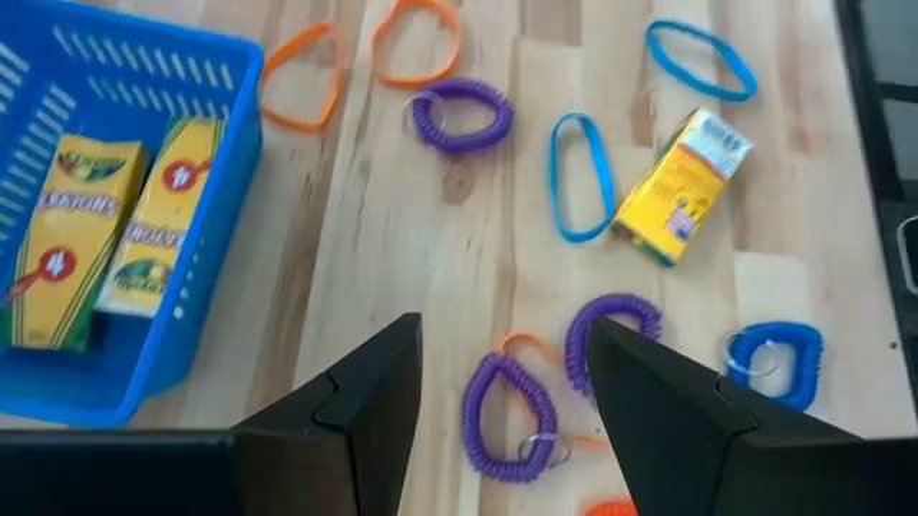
Width-wise, the purple coil at (453, 88) comes in at 5.5 cm.
Given the yellow packet at (93, 178) and the purple coil at (453, 88), the farther one from the lens is the purple coil.
The distance between the lens and the blue basket is 21.3 cm.
The estimated width of the yellow crayon box at (664, 209) is 3.7 cm.
